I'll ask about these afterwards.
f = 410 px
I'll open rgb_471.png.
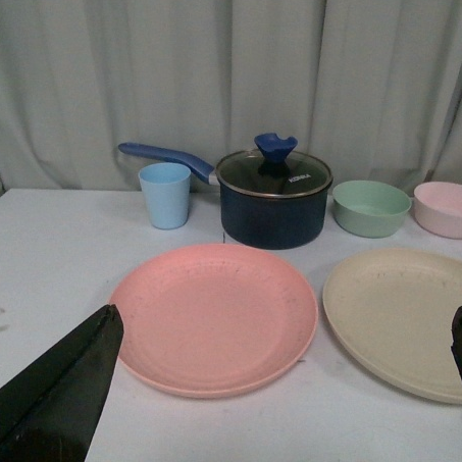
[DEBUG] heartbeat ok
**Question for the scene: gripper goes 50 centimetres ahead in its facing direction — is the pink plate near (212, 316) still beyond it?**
No

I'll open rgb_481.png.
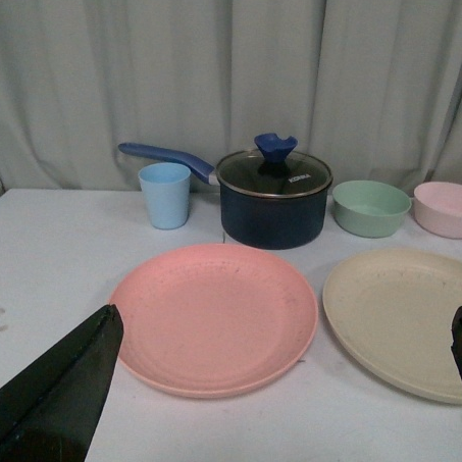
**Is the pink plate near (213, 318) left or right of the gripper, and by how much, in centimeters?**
Left by 4.0 centimetres

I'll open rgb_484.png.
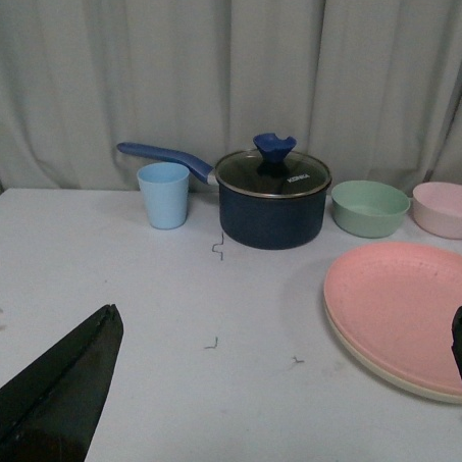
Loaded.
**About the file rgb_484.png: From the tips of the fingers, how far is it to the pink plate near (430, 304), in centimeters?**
43.6 centimetres

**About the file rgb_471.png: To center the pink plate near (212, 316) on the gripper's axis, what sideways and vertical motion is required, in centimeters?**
Left by 4.1 centimetres, down by 25.2 centimetres

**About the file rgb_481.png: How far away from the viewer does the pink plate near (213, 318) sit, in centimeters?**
45.6 centimetres

